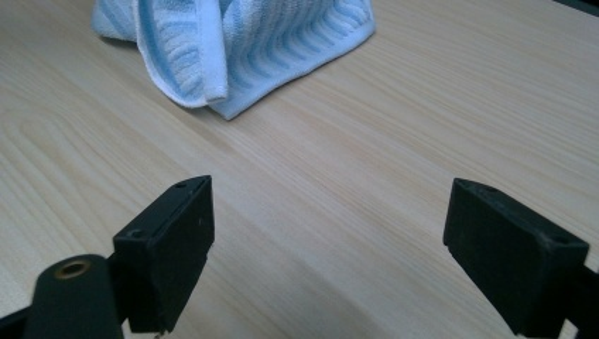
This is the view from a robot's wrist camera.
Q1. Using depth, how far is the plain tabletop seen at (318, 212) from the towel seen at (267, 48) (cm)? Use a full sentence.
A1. Measured point to point, the plain tabletop seen at (318, 212) and the towel seen at (267, 48) are 13.2 cm apart.

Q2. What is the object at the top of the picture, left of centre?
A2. A striped towel

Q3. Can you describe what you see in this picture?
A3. Two black gripper fingers reach in over a light wood-grain surface, with a crumpled blue towel lying at the top.

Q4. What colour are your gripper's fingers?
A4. Black

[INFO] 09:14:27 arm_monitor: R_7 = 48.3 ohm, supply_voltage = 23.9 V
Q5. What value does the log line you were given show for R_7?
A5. The log line shows R_7 as 48.3 ohm.

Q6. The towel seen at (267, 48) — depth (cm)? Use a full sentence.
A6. The towel seen at (267, 48) lies at roughly 22.3 cm from the camera.

